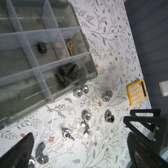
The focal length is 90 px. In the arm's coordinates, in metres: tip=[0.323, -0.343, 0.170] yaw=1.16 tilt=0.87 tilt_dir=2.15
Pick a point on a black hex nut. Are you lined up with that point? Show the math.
Black hex nut: pixel (42, 47)
Spot straight below the gripper: (43, 120)
Offset right in the picture ≈ -0.023 m
Offset up in the picture ≈ 0.153 m
Picture right, in the arm's axes = (cos(yaw), sin(yaw)) = (cos(1.16), sin(1.16)) = (0.399, 0.917)
Picture up, in the arm's axes = (-sin(yaw), cos(yaw)) = (-0.917, 0.399)
Move = offset right * picture right + offset up * picture up = -0.023 * (0.399, 0.917) + 0.153 * (-0.917, 0.399) = (-0.149, 0.040) m
Target = tip + move = (0.323, -0.343) + (-0.149, 0.040) = (0.174, -0.303) m
Distance to move = sqrt((-0.149)^2 + 0.040^2) = 0.154 m
Lined up (within 0.02 m)? 0.154 >= 0.02, so no
